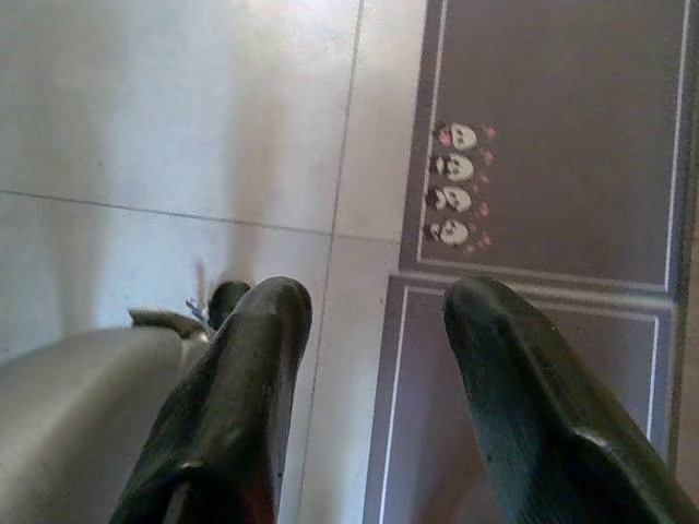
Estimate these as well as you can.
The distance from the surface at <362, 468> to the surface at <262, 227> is 40 cm.
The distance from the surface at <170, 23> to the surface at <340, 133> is 30 cm.
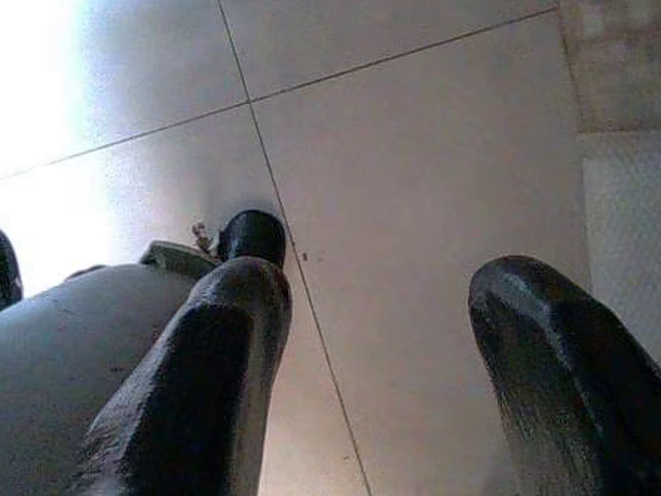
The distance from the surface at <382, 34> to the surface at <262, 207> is 21 cm.
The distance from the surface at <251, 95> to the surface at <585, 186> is 36 cm.
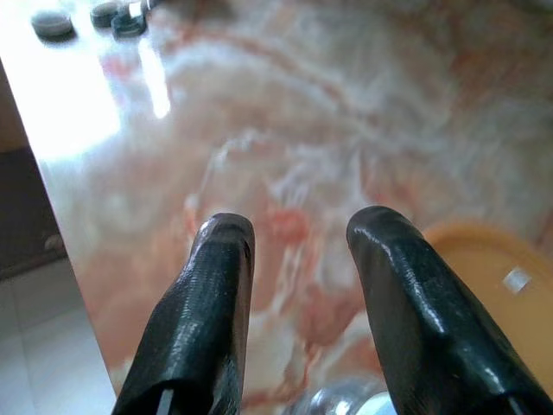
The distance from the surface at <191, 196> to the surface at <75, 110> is 15 cm.
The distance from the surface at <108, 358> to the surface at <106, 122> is 21 cm.
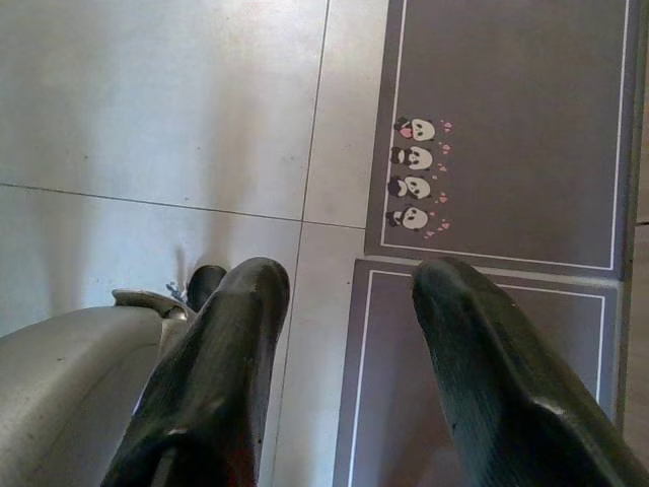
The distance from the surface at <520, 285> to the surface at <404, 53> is 44 cm.
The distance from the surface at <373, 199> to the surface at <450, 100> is 21 cm.
